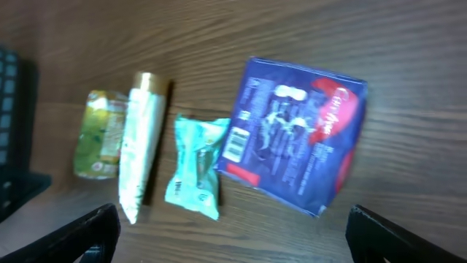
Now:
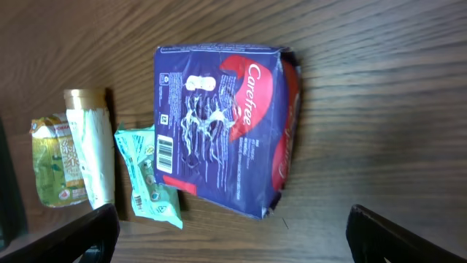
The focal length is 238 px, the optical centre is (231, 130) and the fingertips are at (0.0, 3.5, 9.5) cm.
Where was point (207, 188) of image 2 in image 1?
[271, 180]
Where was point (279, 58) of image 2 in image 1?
[366, 89]
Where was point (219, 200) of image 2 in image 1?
[279, 193]
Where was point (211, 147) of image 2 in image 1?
[291, 145]
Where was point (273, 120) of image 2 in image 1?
[350, 134]
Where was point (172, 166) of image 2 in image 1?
[241, 156]
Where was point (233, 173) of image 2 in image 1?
[302, 171]
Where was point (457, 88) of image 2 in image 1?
out of view
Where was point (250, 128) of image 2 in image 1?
[328, 137]
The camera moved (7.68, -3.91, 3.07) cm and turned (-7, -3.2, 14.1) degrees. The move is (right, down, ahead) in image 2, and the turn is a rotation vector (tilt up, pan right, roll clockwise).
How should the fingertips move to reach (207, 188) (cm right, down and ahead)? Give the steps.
Same point in image 1: (271, 180)
Lens distortion: small
With the camera's turn undone = (271, 180) rotated by (7, 3.2, -14.1) degrees = (291, 138)
Parallax in x = 291 - 207 = 84 px
Pixels from centre = 291 - 231 = 60 px
Depth = (focal length * move right - pixels from centre * move ahead) / parallax = (238 * 7.68 - 60 * 3.07) / 84 = (1827.84 - 184.2) / 84 = 1643.64 / 84 = 19.6 cm
Right of the camera = (x - centre x) * depth / focal length = (207 - 231) * 19.6 / 238 = -2.0 cm
Down from the camera = (y - centre y) * depth / focal length = (188 - 130) * 19.6 / 238 = 4.8 cm
Offset = (right, down, depth) - fingertips = (-2.0, 4.8, 19.6) - (0.0, 3.5, 9.5) = (-2.0, 1.3, 10.1) cm
Between the fingers? no
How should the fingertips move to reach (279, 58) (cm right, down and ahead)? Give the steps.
Same point in image 1: (366, 89)
Lens distortion: small
With the camera's turn undone = (366, 89) rotated by (7, 3.2, -14.1) degrees = (371, 20)
Parallax in x = 371 - 279 = 92 px
Pixels from centre = 371 - 231 = 140 px
Depth = (focal length * move right - pixels from centre * move ahead) / parallax = (238 * 7.68 - 140 * 3.07) / 92 = (1827.84 - 429.8) / 92 = 1398.04 / 92 = 15.2 cm
Right of the camera = (x - centre x) * depth / focal length = (279 - 231) * 15.2 / 238 = 3.1 cm
Down from the camera = (y - centre y) * depth / focal length = (58 - 130) * 15.2 / 238 = -4.6 cm
Offset = (right, down, depth) - fingertips = (3.1, -4.6, 15.2) - (0.0, 3.5, 9.5) = (3.1, -8.1, 5.7) cm
Between the fingers? no
